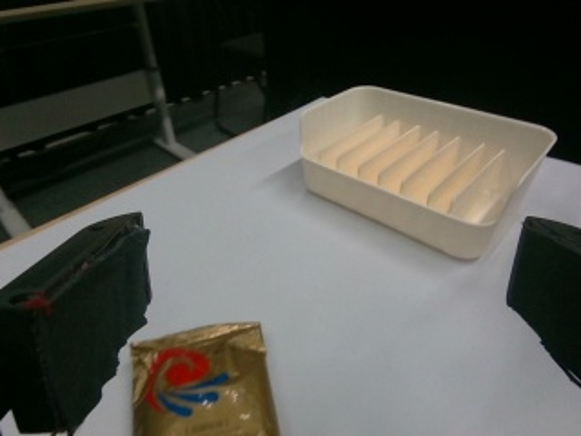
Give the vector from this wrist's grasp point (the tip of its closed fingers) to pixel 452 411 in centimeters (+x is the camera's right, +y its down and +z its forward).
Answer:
(9.8, 12.1, 14.6)

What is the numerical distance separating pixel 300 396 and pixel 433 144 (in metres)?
0.310

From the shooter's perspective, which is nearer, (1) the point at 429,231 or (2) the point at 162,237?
(1) the point at 429,231

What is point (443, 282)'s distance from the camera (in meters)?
0.351

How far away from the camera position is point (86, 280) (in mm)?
66

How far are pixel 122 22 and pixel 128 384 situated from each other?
6.584ft

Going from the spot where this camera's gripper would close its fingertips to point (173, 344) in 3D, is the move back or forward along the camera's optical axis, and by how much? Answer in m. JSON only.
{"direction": "forward", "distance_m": 0.174}

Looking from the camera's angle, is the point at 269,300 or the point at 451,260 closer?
the point at 269,300

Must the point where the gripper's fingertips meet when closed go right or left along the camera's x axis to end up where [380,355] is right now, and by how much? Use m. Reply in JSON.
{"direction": "right", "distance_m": 0.057}

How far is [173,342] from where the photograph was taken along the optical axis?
0.289 m

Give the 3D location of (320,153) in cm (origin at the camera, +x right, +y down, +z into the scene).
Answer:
(3.3, -7.1, 43.4)

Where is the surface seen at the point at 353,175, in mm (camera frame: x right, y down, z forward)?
(66, -45, 415)

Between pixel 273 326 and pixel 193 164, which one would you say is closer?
pixel 273 326

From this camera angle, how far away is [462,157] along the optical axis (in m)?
0.437

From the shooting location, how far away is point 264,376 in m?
0.269

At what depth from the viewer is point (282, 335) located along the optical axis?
31.3 centimetres

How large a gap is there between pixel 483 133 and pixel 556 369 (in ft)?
0.804

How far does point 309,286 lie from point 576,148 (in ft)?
2.481

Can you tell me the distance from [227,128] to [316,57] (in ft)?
2.689

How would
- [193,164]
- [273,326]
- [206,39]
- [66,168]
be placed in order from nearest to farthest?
[273,326], [193,164], [66,168], [206,39]

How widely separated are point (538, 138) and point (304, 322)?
0.961 ft

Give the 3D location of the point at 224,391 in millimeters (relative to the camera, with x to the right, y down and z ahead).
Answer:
(-42, 111, 253)

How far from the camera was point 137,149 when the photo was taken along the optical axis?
2.005 m

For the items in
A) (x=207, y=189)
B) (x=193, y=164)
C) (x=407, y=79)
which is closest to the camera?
(x=207, y=189)

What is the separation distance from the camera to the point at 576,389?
267mm

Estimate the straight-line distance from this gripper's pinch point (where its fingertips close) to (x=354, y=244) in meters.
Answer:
0.290

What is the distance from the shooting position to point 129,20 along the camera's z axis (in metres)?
1.881
